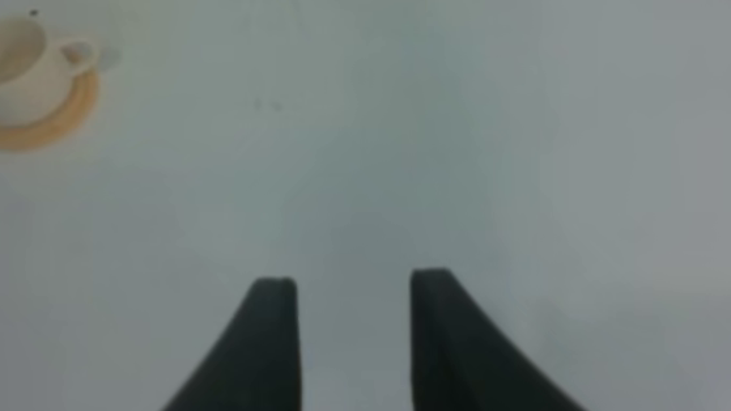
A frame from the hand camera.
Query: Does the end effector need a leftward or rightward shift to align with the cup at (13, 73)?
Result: left
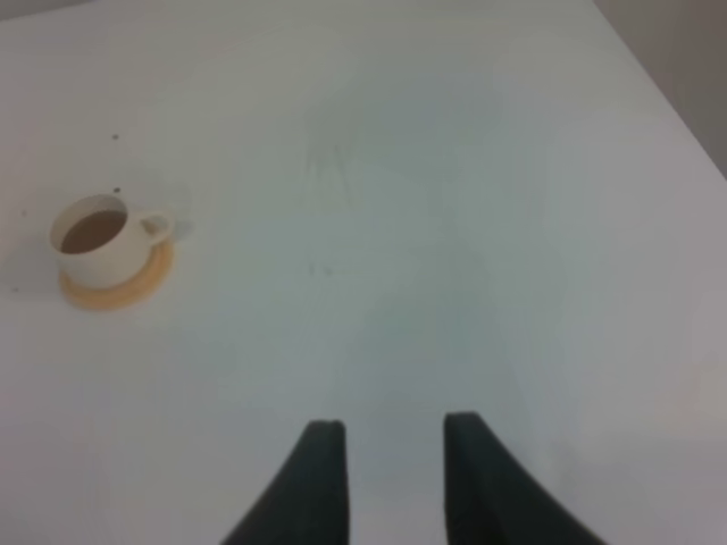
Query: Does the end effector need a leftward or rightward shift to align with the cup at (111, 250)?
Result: left
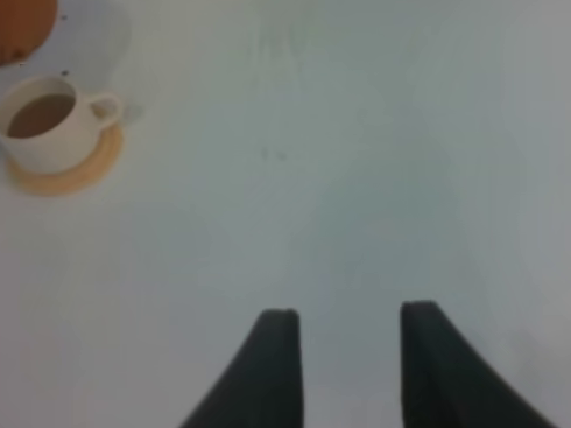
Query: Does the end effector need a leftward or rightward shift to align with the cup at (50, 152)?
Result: left
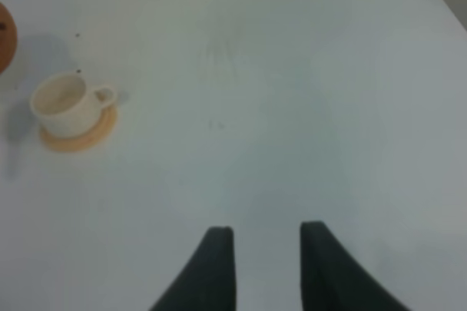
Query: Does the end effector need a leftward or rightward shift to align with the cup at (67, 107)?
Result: left
